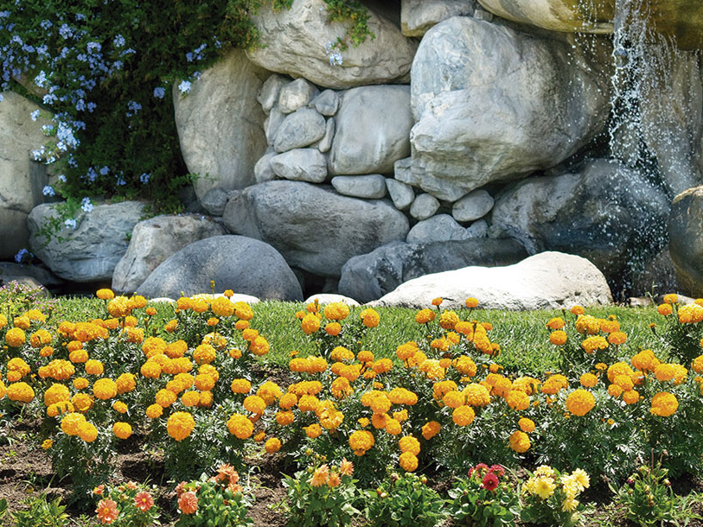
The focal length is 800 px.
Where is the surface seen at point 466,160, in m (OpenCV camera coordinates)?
(1.08, -0.97, 7.48)

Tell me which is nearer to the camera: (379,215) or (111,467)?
(111,467)

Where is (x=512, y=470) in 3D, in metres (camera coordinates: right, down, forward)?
(0.57, 0.74, 2.84)

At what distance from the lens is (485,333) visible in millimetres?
3434

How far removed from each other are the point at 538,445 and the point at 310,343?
1748 mm

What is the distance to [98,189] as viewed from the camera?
8.92 m

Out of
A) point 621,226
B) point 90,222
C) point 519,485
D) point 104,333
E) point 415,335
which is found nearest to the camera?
point 519,485

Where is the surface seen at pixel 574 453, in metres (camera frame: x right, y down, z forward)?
(0.80, 0.68, 2.85)

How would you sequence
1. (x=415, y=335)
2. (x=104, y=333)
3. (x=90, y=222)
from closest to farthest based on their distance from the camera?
(x=104, y=333) → (x=415, y=335) → (x=90, y=222)

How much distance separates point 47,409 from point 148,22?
664 cm

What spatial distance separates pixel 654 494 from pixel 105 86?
768 cm

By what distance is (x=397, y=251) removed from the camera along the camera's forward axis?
7.30 m

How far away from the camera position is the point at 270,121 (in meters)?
8.66

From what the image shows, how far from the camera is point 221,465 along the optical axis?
268 centimetres

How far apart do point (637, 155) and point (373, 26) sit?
2851mm

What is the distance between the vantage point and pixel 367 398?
270cm

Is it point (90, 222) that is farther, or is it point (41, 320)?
point (90, 222)

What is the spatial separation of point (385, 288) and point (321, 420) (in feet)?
14.5

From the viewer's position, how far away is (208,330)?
374 cm

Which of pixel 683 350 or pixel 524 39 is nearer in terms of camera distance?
pixel 683 350

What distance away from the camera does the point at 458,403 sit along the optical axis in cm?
270

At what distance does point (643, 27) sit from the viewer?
658 centimetres

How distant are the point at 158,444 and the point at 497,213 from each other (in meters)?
5.44
